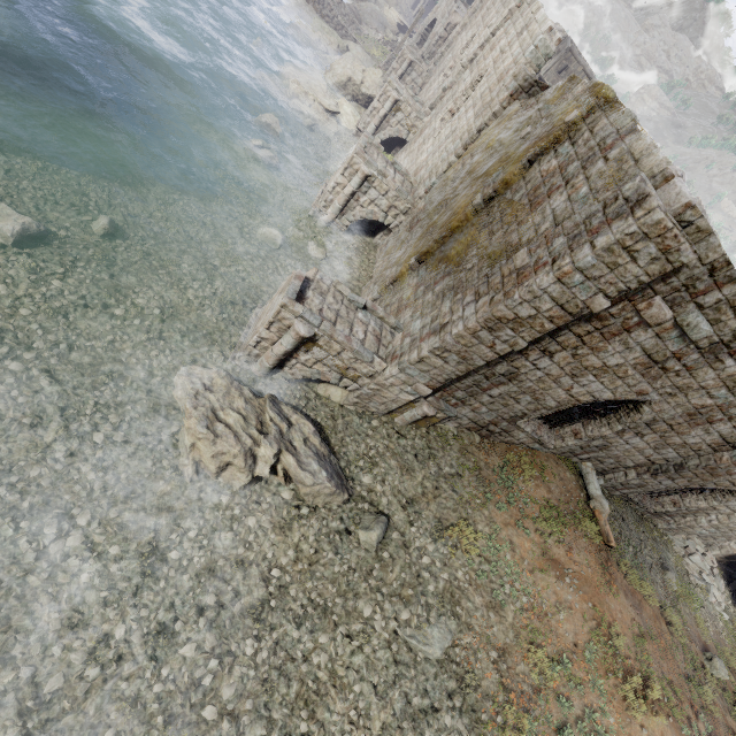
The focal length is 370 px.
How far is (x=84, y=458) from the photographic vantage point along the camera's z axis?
7770 mm

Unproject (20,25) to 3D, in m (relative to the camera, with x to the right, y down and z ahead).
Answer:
(-12.65, -12.44, 13.38)

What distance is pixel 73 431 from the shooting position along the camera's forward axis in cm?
792

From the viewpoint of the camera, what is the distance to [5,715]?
5570 mm

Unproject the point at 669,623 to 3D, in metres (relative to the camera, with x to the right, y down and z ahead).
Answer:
(9.27, 7.85, 11.30)

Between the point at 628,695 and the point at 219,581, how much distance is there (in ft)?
32.1

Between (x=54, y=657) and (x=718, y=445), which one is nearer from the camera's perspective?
(x=54, y=657)

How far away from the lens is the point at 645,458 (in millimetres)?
12281

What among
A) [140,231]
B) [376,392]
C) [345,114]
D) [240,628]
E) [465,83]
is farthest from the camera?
[345,114]

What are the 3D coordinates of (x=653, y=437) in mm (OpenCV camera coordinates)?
(8694, 2117, 11195)

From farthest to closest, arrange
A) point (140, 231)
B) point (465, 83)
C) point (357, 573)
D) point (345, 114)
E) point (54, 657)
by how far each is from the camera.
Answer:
point (345, 114), point (465, 83), point (140, 231), point (357, 573), point (54, 657)

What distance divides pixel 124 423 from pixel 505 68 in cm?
1920

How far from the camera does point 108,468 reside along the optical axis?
788cm

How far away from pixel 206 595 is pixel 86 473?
11.6 ft

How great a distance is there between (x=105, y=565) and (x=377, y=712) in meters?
6.22

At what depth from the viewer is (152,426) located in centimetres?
878

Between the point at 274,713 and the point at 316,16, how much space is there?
138ft

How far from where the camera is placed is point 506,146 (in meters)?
11.7

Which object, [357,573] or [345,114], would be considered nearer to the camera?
[357,573]

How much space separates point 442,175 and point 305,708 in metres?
17.1

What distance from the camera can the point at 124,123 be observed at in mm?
14102

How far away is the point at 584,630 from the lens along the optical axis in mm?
9516

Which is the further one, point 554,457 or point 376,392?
point 554,457
